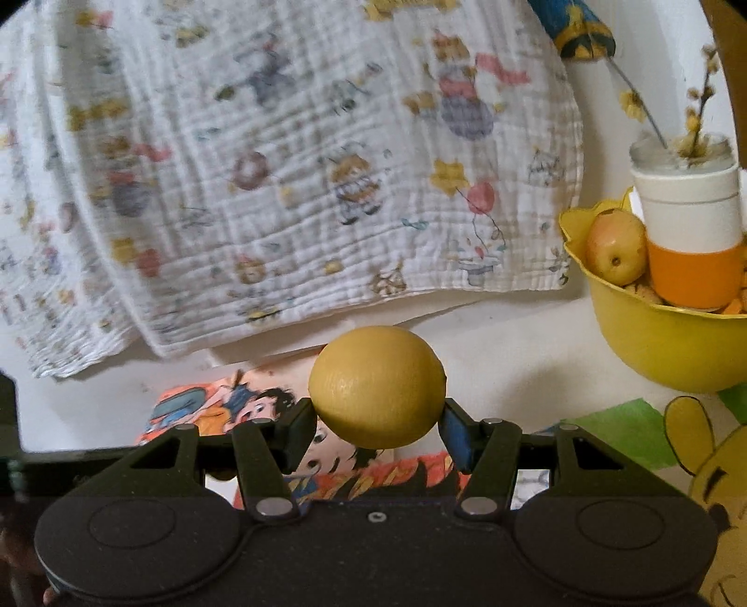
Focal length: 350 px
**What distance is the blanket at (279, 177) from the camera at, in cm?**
I'd say 26.4 cm.

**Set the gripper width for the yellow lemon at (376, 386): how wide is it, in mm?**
I'd put it at 52 mm.

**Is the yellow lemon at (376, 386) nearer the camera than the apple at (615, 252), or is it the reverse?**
Closer: the yellow lemon

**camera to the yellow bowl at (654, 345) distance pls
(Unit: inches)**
About 6.6 in.

